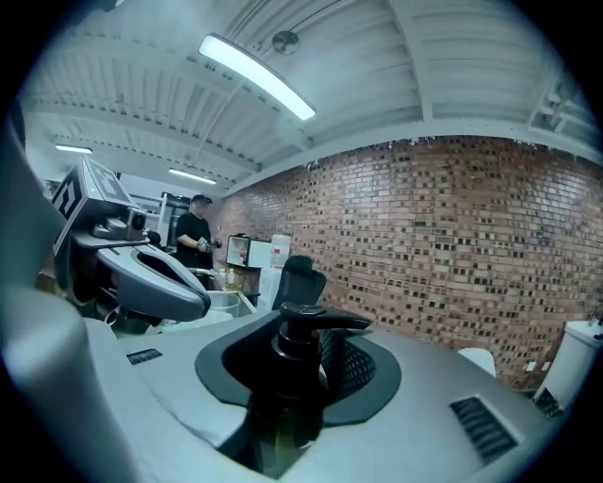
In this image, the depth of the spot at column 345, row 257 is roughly 201.8 centimetres.
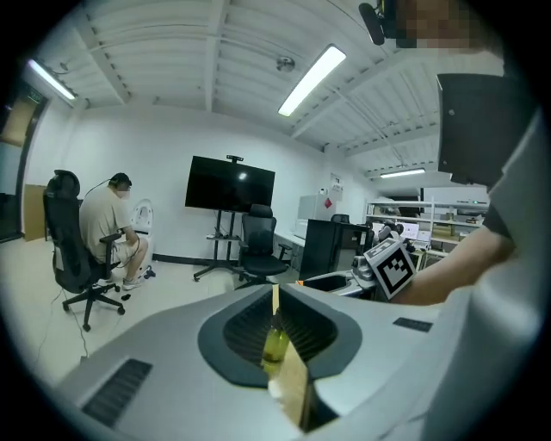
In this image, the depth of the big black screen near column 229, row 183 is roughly 258.3 centimetres.
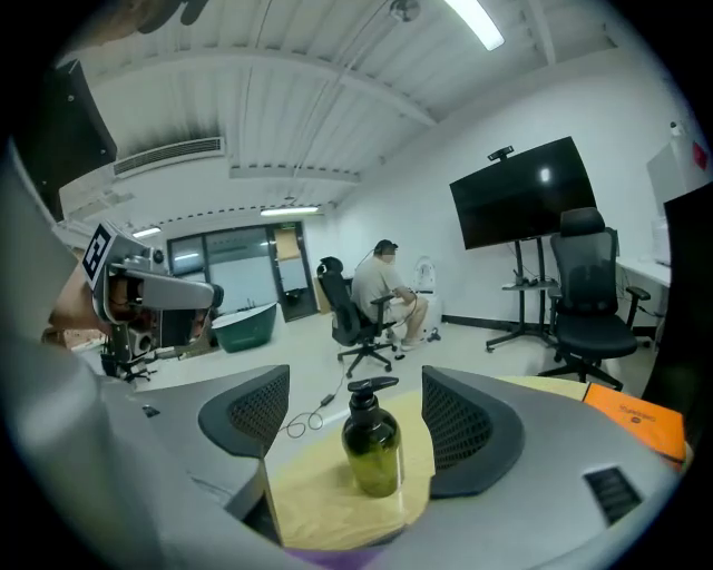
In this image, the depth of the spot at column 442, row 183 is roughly 282.4 centimetres.
